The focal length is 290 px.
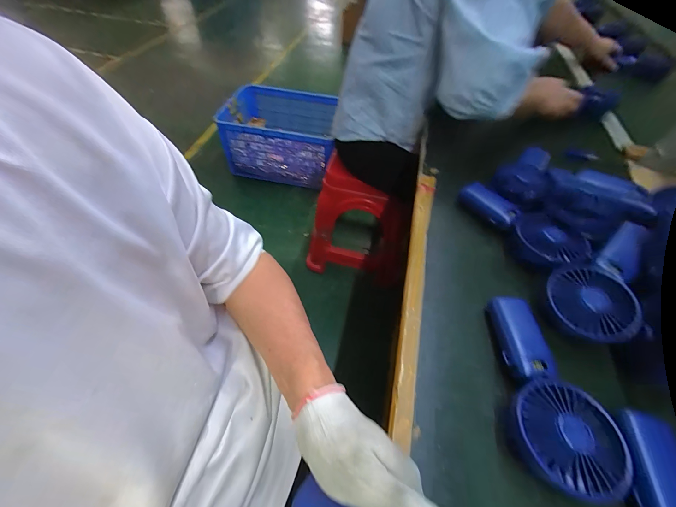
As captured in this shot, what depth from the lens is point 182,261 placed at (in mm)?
253

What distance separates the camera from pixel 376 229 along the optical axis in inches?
51.84

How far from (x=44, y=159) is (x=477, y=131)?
2.364ft

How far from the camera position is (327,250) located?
3.753ft

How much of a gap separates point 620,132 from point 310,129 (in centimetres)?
124.6

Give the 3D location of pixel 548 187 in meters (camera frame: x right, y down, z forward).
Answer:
(0.323, -0.102, 0.447)

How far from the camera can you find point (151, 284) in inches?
8.81

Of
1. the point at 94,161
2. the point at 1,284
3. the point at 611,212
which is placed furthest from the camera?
the point at 611,212

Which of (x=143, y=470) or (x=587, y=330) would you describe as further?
(x=587, y=330)

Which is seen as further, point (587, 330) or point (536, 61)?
point (536, 61)

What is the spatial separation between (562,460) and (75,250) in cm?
38.5

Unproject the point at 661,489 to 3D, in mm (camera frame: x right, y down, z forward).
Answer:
(269, 196, 242)

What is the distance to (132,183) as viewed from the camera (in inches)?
7.79

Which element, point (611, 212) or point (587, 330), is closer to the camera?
point (587, 330)

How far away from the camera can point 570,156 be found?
567 mm

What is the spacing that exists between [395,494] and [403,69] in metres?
0.712

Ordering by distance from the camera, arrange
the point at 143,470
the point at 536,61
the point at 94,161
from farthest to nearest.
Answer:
1. the point at 536,61
2. the point at 143,470
3. the point at 94,161

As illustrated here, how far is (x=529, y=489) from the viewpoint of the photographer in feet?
0.853

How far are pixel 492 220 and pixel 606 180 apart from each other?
22.2 centimetres

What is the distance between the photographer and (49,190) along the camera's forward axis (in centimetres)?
15.6

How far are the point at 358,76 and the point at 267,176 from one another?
91.3 cm

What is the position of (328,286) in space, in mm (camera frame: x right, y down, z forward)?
(-41, 137, 1188)

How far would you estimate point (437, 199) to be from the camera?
0.476 meters
